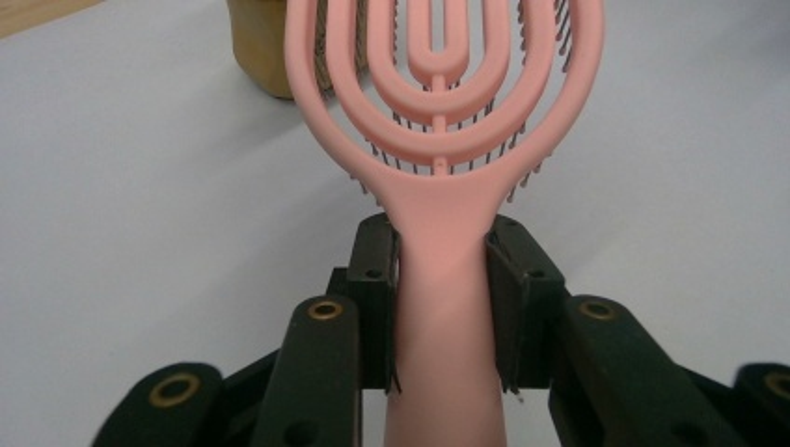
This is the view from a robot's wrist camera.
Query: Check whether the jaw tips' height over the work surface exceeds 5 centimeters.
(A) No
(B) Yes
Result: B
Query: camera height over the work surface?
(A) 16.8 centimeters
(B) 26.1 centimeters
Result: A
